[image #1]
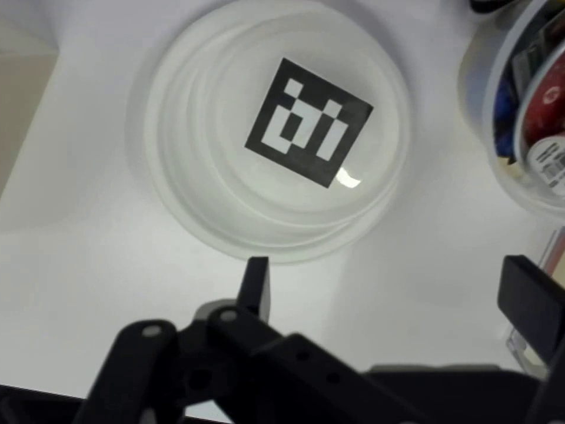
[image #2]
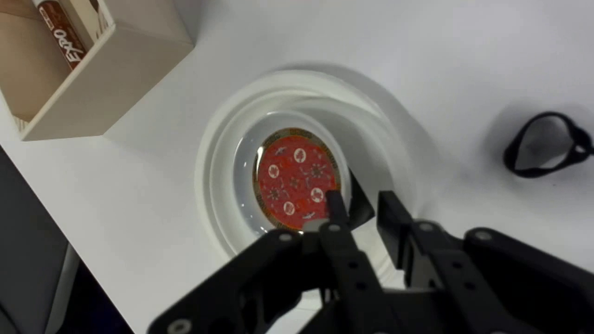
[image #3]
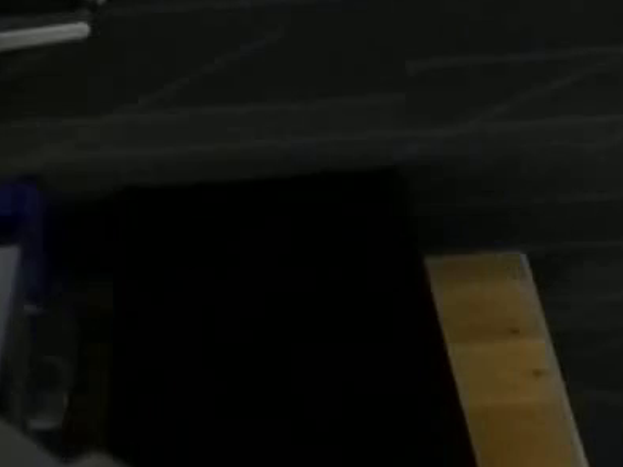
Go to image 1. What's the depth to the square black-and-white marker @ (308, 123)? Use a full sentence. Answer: The picture puts the square black-and-white marker @ (308, 123) at a depth of 0.239 m.
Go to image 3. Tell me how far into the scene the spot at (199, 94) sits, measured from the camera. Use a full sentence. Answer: In camera coordinates, the spot at (199, 94) has a depth of 1.774 m.
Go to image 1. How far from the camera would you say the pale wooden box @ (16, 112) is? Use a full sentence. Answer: The distance from the camera to the pale wooden box @ (16, 112) is 0.232 m.
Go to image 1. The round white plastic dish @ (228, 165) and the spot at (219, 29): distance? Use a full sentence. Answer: A straight line from the round white plastic dish @ (228, 165) to the spot at (219, 29) would be 0.074 m long.
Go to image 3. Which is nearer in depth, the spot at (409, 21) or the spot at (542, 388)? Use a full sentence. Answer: Of the spot at (542, 388) and the spot at (409, 21), the one nearer the lens is the spot at (409, 21).
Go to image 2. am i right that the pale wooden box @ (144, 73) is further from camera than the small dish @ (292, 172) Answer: Yes.
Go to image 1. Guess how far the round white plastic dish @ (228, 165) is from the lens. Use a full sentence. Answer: The round white plastic dish @ (228, 165) has a depth from the camera of 0.257 m.
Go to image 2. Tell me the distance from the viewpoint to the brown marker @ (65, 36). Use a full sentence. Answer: In camera coordinates, the brown marker @ (65, 36) has a depth of 0.270 m.
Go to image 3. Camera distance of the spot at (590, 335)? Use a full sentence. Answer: From the lens, the spot at (590, 335) is about 2.404 m away.
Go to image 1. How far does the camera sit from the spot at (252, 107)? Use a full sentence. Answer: Looking through the camera, the spot at (252, 107) is about 0.242 m away.
